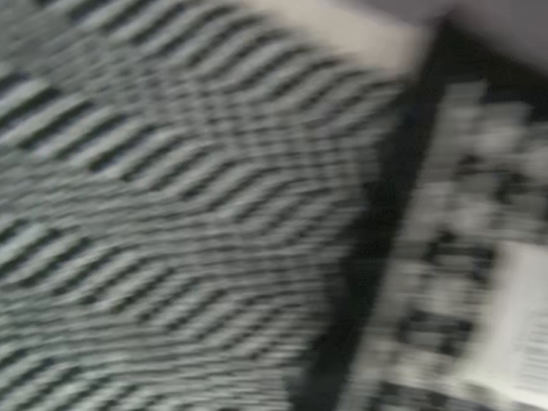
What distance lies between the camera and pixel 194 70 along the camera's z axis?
13.3 centimetres

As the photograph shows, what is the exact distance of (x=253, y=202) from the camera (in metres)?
0.137

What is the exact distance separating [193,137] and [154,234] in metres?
0.032

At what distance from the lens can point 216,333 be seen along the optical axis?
0.144 metres

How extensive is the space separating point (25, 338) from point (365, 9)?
0.488 feet

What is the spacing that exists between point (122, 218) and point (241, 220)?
3.7 centimetres

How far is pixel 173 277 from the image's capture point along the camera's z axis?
142 mm

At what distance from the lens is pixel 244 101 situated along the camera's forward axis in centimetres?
13.3

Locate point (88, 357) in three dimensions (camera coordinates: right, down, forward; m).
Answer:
(-0.059, 0.047, 0.147)

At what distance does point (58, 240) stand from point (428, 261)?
4.77 inches

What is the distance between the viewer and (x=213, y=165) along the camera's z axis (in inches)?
5.36

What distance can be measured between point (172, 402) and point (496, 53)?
15.6 centimetres

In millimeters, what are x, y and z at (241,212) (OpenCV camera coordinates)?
(-10, 2, 138)

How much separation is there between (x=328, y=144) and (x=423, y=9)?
5.2cm

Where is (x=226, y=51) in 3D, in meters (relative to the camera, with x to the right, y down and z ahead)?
(-0.014, -0.046, 0.132)

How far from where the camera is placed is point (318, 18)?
5.04 inches

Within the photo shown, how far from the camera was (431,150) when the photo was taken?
129mm

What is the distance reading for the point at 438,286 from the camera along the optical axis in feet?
0.440
